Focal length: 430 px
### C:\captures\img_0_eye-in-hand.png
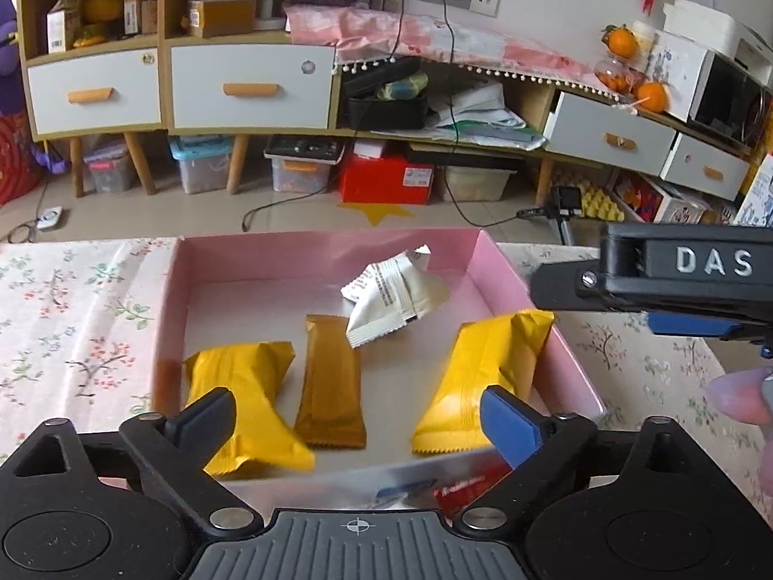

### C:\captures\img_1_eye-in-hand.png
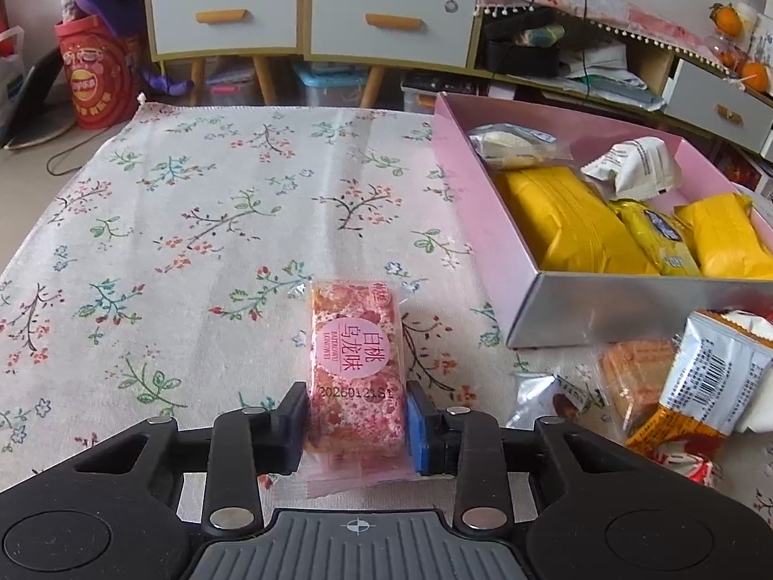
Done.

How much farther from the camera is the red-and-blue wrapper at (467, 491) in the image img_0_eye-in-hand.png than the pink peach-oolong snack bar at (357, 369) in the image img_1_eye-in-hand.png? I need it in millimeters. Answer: 53
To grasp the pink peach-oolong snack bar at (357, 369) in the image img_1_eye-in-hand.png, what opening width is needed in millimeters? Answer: 29
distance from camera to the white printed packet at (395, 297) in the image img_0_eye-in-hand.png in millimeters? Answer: 282
